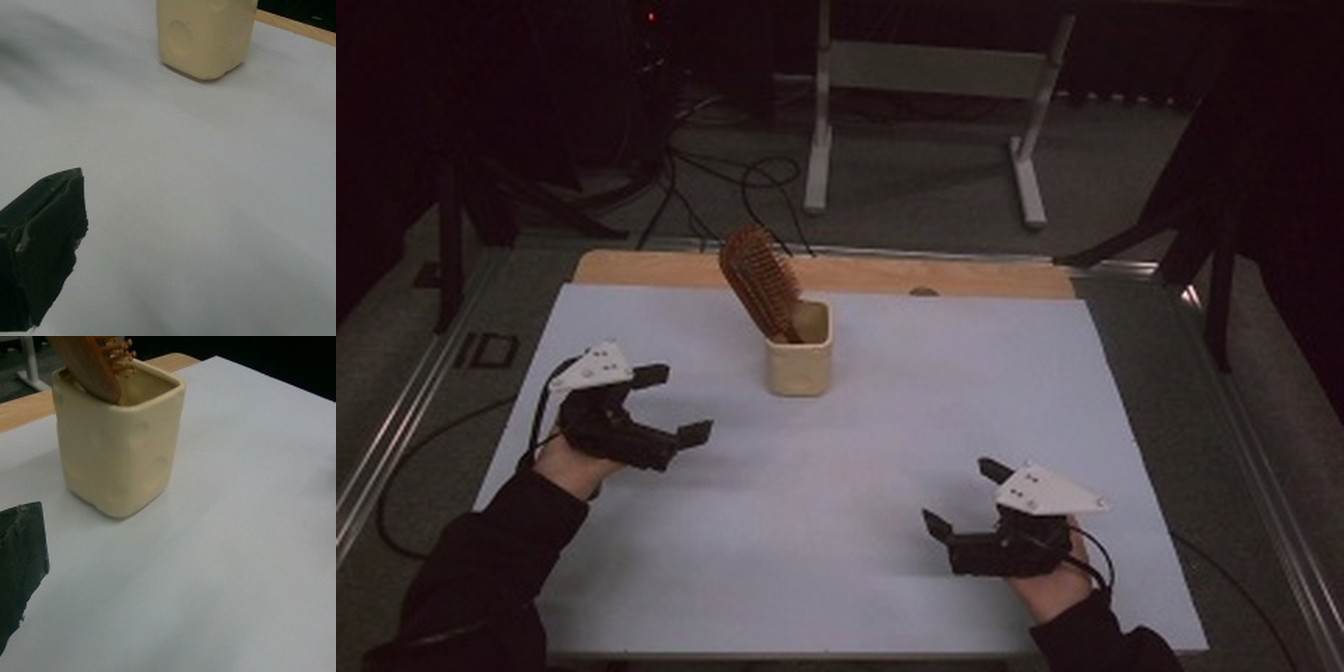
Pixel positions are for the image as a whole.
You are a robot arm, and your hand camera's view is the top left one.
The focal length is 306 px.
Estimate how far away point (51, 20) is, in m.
0.42
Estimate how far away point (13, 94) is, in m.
0.30
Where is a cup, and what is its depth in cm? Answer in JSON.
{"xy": [206, 31], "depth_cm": 27.3}
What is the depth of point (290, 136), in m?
0.26
